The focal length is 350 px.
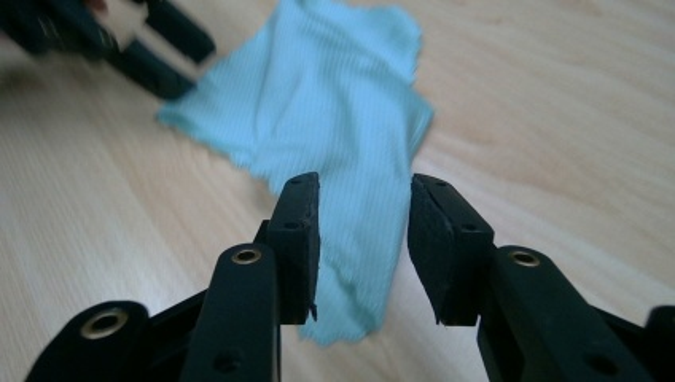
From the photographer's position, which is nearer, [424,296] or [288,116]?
[424,296]

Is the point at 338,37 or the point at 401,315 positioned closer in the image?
the point at 401,315

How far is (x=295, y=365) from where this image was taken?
14.2 centimetres

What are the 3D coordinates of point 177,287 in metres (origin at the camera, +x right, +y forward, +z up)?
(-0.074, 0.161, -0.045)

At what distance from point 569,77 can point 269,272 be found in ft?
0.809

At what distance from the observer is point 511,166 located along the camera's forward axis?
0.190 meters

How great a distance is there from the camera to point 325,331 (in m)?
0.148

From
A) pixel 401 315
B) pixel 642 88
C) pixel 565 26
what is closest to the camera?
pixel 401 315

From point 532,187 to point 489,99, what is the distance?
0.065 metres

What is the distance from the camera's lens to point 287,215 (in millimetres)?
78

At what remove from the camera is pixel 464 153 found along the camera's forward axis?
0.640ft

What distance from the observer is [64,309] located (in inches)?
6.17

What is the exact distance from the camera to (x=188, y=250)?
17.0 centimetres

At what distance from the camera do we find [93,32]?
0.523 feet

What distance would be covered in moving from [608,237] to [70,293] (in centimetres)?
25.8

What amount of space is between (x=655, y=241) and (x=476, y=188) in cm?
8.5

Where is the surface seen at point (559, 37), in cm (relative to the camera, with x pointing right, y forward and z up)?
(15.9, 24.6, 11.0)

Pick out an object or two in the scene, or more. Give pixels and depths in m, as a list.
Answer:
- cloth [333,104]: 0.207 m
